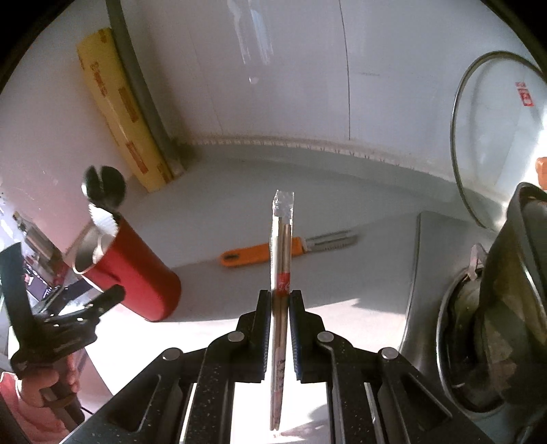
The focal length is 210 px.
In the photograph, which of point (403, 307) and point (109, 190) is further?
point (403, 307)

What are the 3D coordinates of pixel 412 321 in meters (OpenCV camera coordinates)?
(0.169, 0.102, 0.206)

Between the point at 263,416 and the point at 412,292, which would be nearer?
the point at 263,416

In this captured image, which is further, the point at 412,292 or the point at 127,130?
the point at 127,130

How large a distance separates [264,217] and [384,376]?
32.3 centimetres

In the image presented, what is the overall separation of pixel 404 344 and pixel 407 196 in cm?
26.2

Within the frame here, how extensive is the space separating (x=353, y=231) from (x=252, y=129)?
29.3cm

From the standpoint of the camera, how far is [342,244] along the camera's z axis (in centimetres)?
29.8

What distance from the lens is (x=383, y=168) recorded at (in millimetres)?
327

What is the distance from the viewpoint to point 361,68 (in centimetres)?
21.7

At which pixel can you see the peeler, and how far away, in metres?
(259, 254), 0.301 metres

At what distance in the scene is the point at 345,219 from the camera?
0.328 metres

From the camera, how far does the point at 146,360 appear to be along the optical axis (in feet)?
0.730

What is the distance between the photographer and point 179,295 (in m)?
0.286

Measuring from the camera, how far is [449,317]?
18.4 cm

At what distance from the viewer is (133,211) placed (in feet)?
1.539

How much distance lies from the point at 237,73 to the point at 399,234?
0.408 metres

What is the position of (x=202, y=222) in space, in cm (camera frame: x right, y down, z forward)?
(-13.9, -3.0, 38.3)
